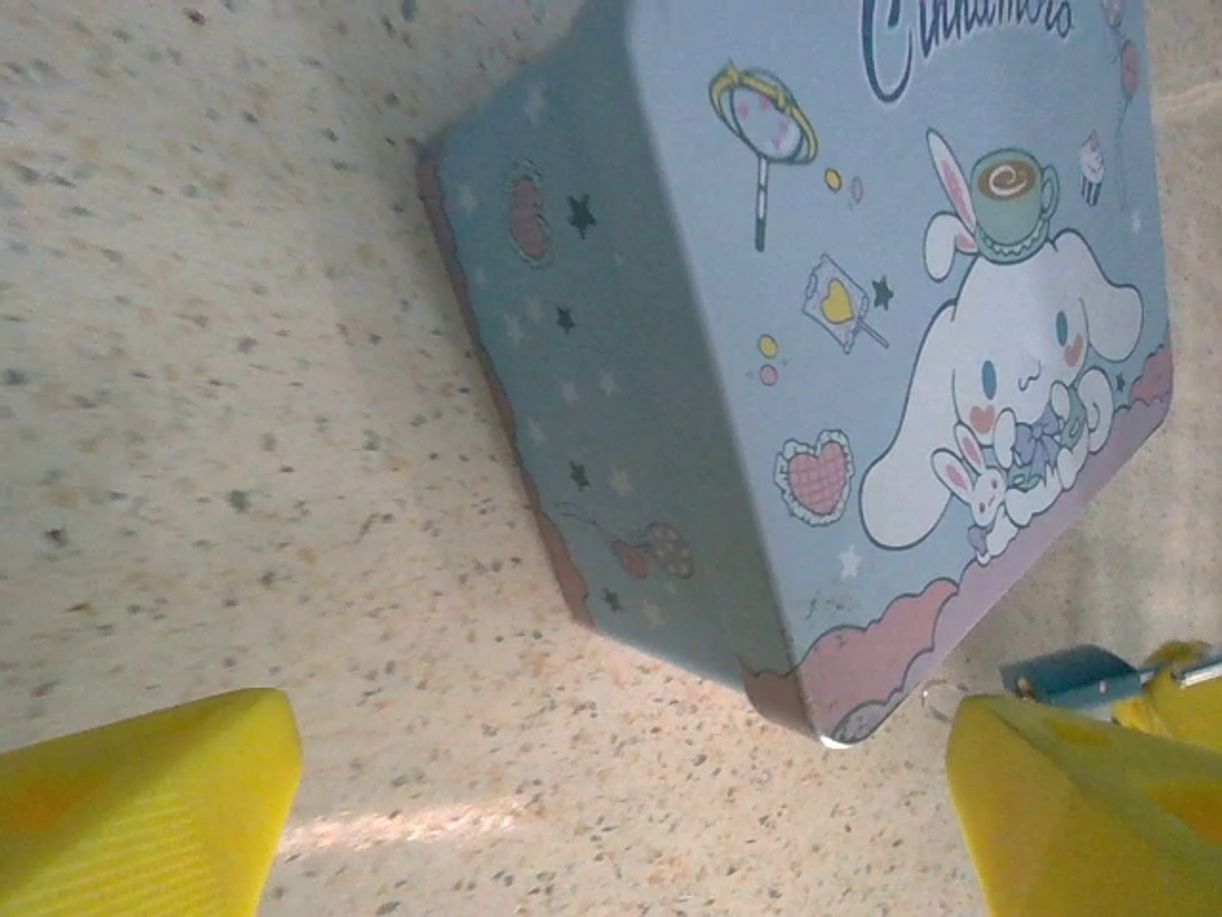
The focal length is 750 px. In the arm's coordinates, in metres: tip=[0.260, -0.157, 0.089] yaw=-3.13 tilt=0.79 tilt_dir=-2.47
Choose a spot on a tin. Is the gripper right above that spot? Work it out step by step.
Tin: pixel (802, 344)
Spot straight below the gripper: (390, 614)
Offset right in the picture ≈ 0.038 m
Offset up in the picture ≈ 0.051 m
Picture right, in the arm's axes = (cos(yaw), sin(yaw)) = (cos(-3.13), sin(-3.13)) = (-1.000, -0.012)
Picture up, in the arm's axes = (-sin(yaw), cos(yaw)) = (0.012, -1.000)
Move = offset right × picture right + offset up × picture up = 0.038 × (-1.000, -0.012) + 0.051 × (0.012, -1.000) = (-0.037, -0.051) m
Target = tip + move = (0.260, -0.157) + (-0.037, -0.051) = (0.223, -0.208) m
Distance to move = √((-0.037)² + (-0.051)²) = 0.063 m
Lined up (within 0.02 m)? 0.063 ≥ 0.02, so no
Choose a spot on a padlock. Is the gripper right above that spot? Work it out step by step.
Padlock: pixel (1070, 671)
Spot straight below the gripper: (390, 614)
Offset right in the picture ≈ 0.163 m
Offset up in the picture ≈ -0.027 m
Picture right, in the arm's axes = (cos(yaw), sin(yaw)) = (cos(-3.13), sin(-3.13)) = (-1.000, -0.012)
Picture up, in the arm's axes = (-sin(yaw), cos(yaw)) = (0.012, -1.000)
Move = offset right × picture right + offset up × picture up = 0.163 × (-1.000, -0.012) + (-0.027) × (0.012, -1.000) = (-0.163, 0.025) m
Target = tip + move = (0.260, -0.157) + (-0.163, 0.025) = (0.097, -0.132) m
Distance to move = √((-0.163)² + 0.025²) = 0.165 m
Lined up (within 0.02 m)? 0.165 ≥ 0.02, so no
